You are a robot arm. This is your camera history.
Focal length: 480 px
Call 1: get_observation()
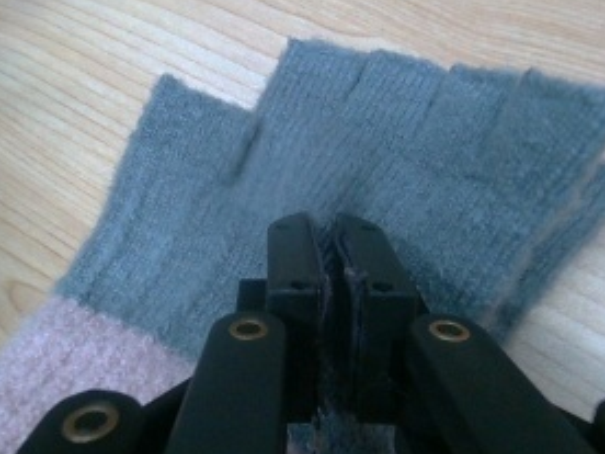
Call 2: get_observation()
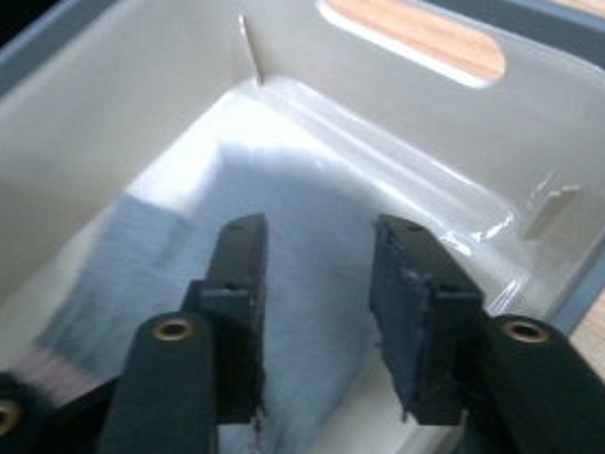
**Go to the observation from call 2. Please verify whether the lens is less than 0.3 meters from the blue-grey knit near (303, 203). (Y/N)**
Y.

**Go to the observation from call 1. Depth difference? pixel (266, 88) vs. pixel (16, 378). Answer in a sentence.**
How much farther pixel (266, 88) is than pixel (16, 378) from the camera: 0.027 meters.

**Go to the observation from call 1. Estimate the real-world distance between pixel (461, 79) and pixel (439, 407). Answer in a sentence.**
distance from pixel (461, 79) to pixel (439, 407) is roughly 0.087 meters

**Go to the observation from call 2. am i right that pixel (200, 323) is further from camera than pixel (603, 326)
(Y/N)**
N.

